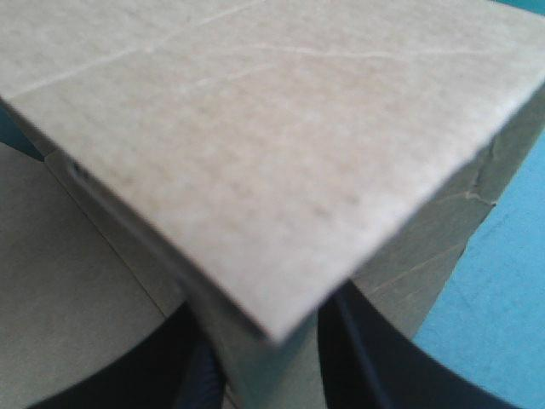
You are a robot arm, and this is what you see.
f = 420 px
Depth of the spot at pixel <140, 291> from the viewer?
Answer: 26.0 centimetres.
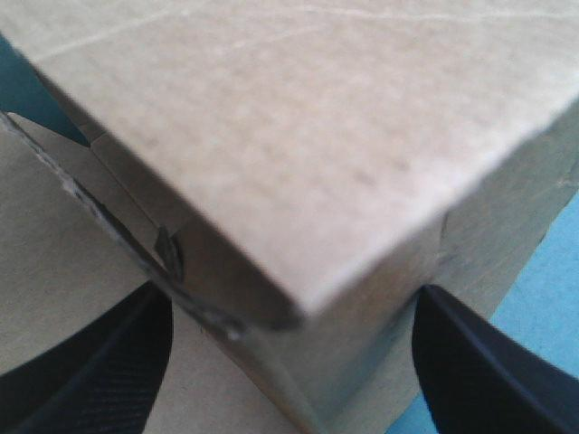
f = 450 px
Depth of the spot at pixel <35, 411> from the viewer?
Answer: 6.2 centimetres.
